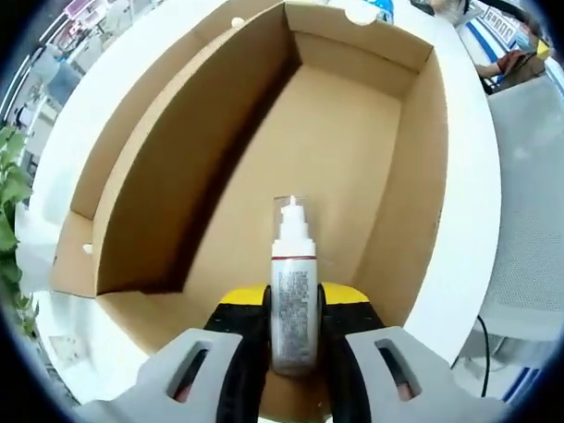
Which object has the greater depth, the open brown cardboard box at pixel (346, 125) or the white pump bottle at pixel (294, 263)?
The open brown cardboard box
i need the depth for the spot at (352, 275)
Around 0.148m
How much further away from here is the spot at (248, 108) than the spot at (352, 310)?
Around 0.087m
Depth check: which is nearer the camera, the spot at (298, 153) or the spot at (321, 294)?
The spot at (321, 294)
